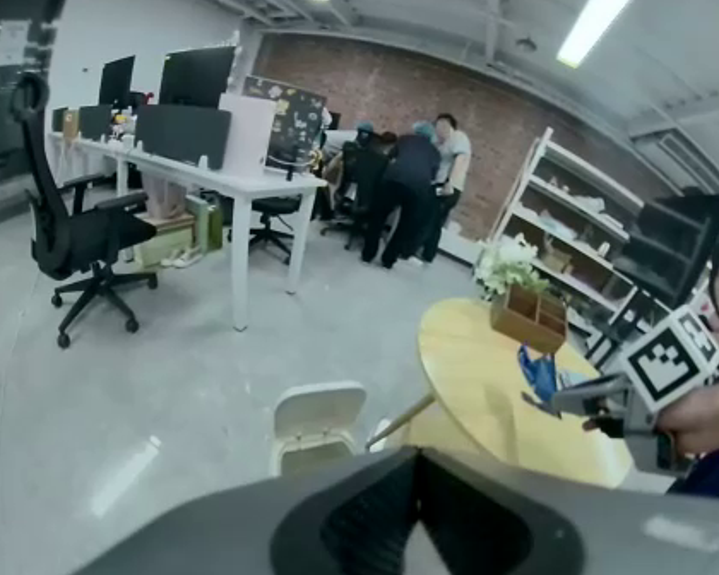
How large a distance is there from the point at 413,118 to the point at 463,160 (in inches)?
51.94

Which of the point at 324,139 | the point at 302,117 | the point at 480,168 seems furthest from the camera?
the point at 480,168

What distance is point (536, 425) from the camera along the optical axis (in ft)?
1.122

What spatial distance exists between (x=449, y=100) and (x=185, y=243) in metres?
3.442

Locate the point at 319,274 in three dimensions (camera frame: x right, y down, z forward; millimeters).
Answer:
(-324, -106, 2118)

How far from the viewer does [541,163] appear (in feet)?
8.830

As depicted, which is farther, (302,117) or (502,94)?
(502,94)

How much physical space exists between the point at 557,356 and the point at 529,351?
0.359 feet

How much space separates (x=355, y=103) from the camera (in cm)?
342.5

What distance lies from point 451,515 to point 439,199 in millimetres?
2788

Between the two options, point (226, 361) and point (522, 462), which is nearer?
point (522, 462)

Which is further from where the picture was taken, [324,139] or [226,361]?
[324,139]

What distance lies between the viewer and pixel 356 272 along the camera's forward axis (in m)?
2.334

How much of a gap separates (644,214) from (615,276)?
5.310ft

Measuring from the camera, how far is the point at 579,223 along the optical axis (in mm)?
2633

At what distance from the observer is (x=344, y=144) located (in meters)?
2.453

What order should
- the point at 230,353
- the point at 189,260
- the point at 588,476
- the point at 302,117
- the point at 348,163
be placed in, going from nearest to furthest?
the point at 588,476
the point at 302,117
the point at 230,353
the point at 189,260
the point at 348,163

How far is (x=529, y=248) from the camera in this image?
62.0cm

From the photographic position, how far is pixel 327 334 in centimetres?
151.8

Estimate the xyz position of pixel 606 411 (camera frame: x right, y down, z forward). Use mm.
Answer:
(262, 130, 178)

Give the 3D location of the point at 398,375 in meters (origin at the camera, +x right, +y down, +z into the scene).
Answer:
(0.204, 0.487, 1.358)

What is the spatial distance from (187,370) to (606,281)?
4.449 m

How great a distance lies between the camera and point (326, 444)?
0.575 meters
